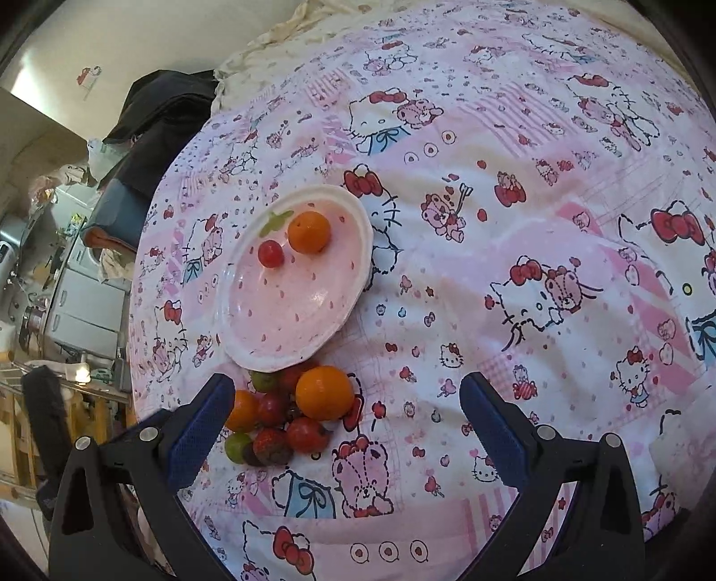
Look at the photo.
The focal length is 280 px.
Between the strawberry at x=270, y=445 and the pink strawberry-shaped plate at x=287, y=322, the distance is 11.9 centimeters.
Between the red cherry tomato at x=270, y=254 and the spot at x=166, y=405, the distance is 25.4 centimeters.
Between the spot at x=443, y=248 and the spot at x=527, y=224, the distance is 7.2 centimeters.
Between the spot at x=537, y=422 and the spot at x=258, y=132, the distance is 58.5 centimeters.
Between the spot at x=453, y=406 and the spot at x=434, y=271, the distance is 9.2 centimeters.
From the lens, the pink strawberry-shaped plate at x=287, y=322 is about 26.5 centimeters away.
